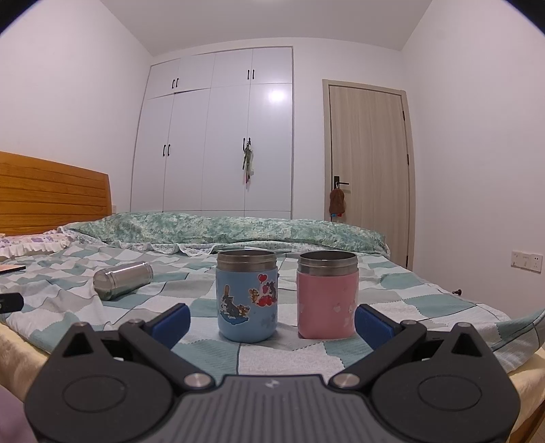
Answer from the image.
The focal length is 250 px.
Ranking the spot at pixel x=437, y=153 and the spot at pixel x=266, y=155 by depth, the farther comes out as the spot at pixel x=266, y=155.
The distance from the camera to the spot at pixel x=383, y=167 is 2.23 m.
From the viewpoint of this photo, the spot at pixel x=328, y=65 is 2.18 m away.
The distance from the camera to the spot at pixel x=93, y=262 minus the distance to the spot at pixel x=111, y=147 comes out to -1.24 m.
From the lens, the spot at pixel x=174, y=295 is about 0.49 m away.
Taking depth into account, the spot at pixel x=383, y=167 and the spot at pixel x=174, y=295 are 2.32 m apart.
